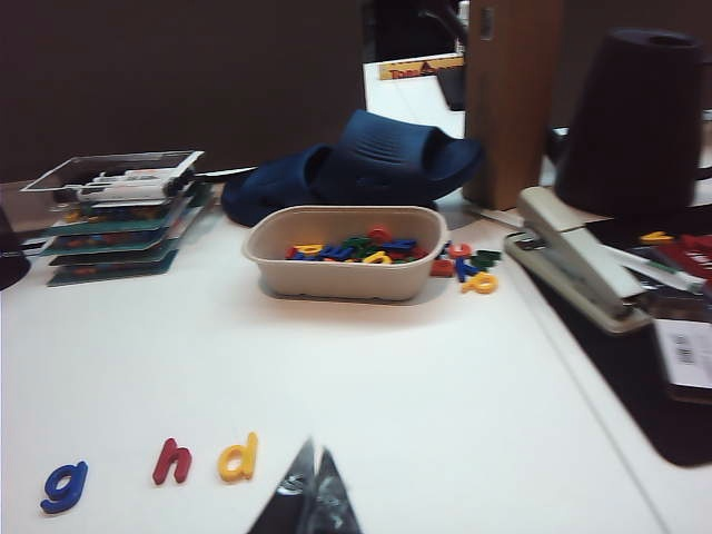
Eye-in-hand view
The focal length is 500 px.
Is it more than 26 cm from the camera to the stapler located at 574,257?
yes
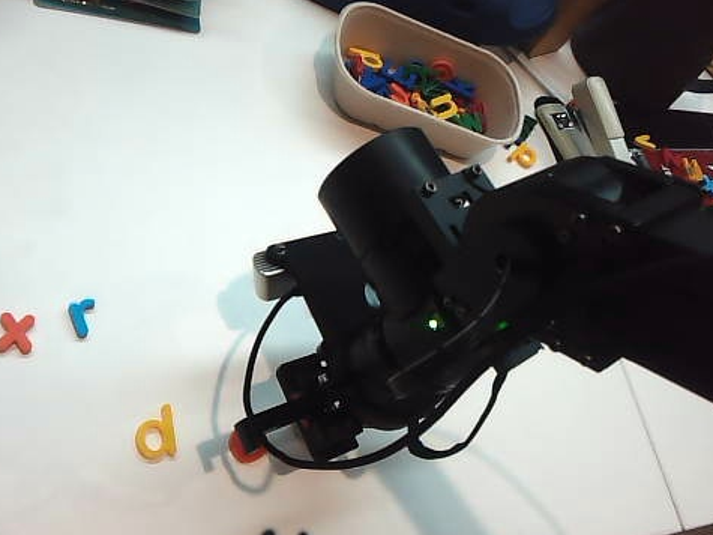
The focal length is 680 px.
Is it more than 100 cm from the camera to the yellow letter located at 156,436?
no
